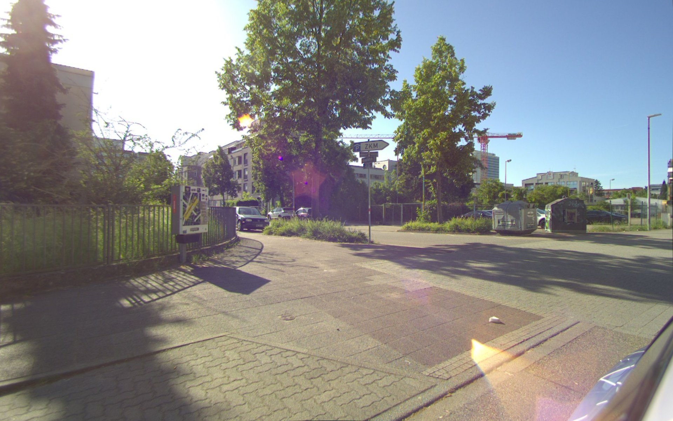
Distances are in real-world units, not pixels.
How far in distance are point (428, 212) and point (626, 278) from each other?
60.0 ft

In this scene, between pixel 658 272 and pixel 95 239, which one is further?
pixel 658 272

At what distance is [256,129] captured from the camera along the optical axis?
15053 millimetres

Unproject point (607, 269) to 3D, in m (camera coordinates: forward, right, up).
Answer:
(7.64, 6.06, -1.34)

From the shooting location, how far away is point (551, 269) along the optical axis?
756 cm

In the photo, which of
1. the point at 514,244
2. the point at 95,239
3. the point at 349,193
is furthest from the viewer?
the point at 349,193

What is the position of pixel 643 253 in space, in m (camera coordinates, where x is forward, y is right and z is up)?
(10.12, 9.05, -1.32)

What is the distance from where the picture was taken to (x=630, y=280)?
657 cm

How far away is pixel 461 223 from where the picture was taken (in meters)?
18.9

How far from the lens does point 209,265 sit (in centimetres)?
745

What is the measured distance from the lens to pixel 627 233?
16545 mm

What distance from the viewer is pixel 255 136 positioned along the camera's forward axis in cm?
1607

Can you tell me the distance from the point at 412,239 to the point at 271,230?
6.63 m

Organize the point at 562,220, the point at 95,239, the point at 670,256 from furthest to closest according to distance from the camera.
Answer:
the point at 562,220 > the point at 670,256 > the point at 95,239

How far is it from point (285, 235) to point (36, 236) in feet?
31.5

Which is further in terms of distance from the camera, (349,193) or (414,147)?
(349,193)

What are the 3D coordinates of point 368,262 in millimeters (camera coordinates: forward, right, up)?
(8154, 853, -1253)

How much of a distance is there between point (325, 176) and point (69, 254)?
32116 mm

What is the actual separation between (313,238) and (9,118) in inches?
505

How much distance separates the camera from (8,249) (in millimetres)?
5864

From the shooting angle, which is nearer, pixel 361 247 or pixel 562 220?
pixel 361 247

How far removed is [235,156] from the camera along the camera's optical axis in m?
75.5

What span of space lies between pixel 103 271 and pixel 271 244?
5.37 meters
